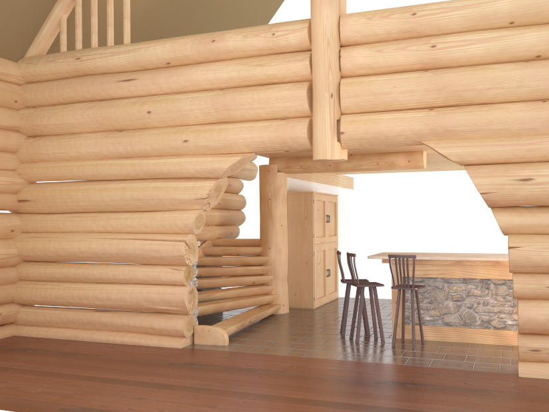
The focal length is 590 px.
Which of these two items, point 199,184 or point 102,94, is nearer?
point 199,184

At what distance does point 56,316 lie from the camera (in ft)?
30.7

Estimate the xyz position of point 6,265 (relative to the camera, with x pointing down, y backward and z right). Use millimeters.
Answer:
(947, -9486, -4251)

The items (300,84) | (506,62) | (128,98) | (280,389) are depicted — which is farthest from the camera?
(128,98)

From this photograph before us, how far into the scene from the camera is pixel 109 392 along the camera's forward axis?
6268 mm

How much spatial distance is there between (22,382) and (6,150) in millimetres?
4205

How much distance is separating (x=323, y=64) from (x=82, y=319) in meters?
5.25

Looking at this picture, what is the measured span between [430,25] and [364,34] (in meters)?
0.82

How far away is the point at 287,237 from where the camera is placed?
38.6ft

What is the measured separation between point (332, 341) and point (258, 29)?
181 inches

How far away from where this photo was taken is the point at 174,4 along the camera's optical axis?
11.7 m

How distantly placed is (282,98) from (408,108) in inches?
65.5

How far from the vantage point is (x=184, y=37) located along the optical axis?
867 cm

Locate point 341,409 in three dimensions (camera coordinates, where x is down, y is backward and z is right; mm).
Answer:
(1945, -5607, 636)

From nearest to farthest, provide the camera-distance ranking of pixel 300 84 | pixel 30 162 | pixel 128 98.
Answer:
pixel 300 84, pixel 128 98, pixel 30 162

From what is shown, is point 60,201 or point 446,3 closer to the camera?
point 446,3

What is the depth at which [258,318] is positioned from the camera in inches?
401

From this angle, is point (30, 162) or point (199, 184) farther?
point (30, 162)

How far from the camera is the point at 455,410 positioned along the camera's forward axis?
5.52 meters

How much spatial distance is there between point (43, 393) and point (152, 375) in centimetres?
122

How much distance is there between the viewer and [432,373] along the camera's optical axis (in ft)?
22.6

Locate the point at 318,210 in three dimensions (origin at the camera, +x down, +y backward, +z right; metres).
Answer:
(0.09, -12.55, 0.93)

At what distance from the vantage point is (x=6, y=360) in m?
7.85
